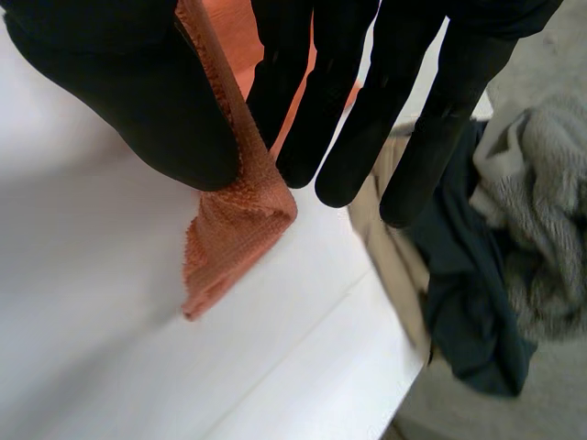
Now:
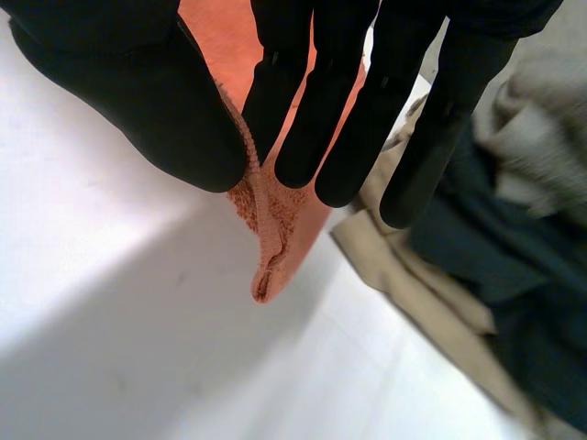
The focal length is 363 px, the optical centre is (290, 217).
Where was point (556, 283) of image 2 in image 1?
[478, 273]
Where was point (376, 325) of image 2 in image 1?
[348, 258]
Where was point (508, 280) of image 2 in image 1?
[449, 260]
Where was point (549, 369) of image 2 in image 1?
[449, 326]
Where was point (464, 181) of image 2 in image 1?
[451, 182]
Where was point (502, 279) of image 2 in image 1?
[446, 258]
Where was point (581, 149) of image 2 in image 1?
[533, 193]
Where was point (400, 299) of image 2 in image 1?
[372, 247]
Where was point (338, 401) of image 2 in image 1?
[305, 294]
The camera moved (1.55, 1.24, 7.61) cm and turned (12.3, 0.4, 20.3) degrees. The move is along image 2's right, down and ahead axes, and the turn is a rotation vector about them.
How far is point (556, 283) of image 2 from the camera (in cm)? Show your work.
Match in image 1: (478, 273)
Lens distortion: small
Corrected for the turn = (478, 273) rotated by (-12.3, -0.4, -20.3) degrees = (504, 282)
Parallax in x = 504 - 556 = -52 px
Pixels from centre = 504 - 290 = 214 px
Depth = (focal length * move right - pixels from centre * move ahead) / parallax = (363 * 1.55 - 214 * 7.61) / (-52) = (562.65 - 1628.54) / (-52) = -1065.89 / (-52) = 20.5 cm
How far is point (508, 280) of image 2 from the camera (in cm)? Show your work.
Match in image 1: (449, 260)
Lens distortion: small
Corrected for the turn = (449, 260) rotated by (-12.3, -0.4, -20.3) degrees = (470, 280)
Parallax in x = 470 - 508 = -38 px
Pixels from centre = 470 - 290 = 180 px
Depth = (focal length * move right - pixels from centre * move ahead) / parallax = (363 * 1.55 - 180 * 7.61) / (-38) = (562.65 - 1369.8) / (-38) = -807.15 / (-38) = 21.2 cm
